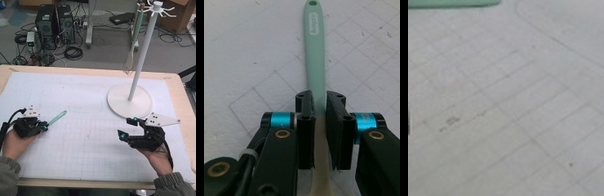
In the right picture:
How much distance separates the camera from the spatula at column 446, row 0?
Approximately 0.376 m
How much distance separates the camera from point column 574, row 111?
Approximately 0.264 m
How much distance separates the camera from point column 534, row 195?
Approximately 0.224 m
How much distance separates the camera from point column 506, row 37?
Approximately 0.331 m
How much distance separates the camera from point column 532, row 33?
Approximately 0.331 m
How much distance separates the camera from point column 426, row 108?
Approximately 0.279 m
